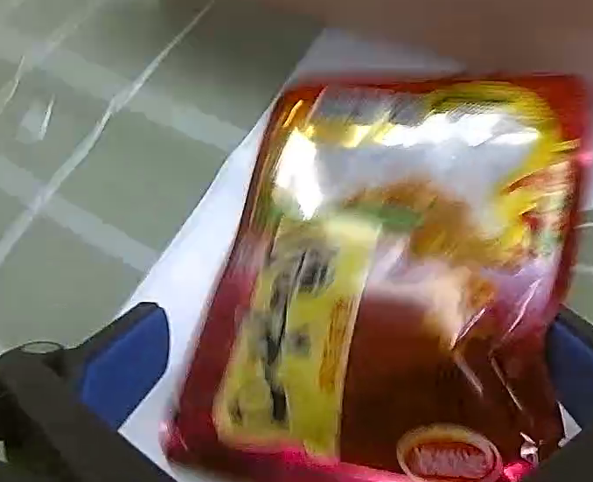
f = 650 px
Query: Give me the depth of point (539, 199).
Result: 0.136 meters
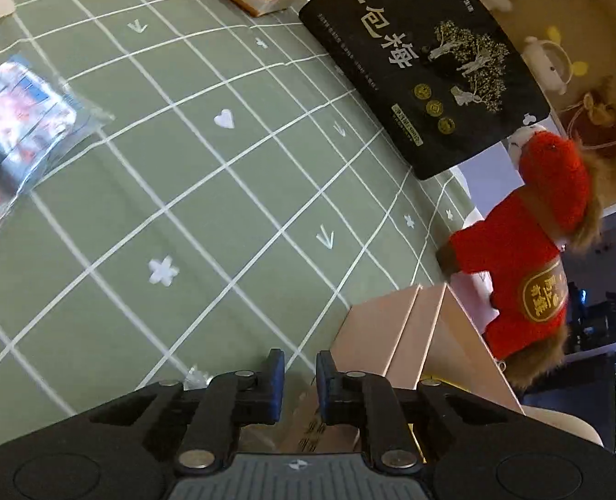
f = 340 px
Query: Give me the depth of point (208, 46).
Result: 0.211 meters
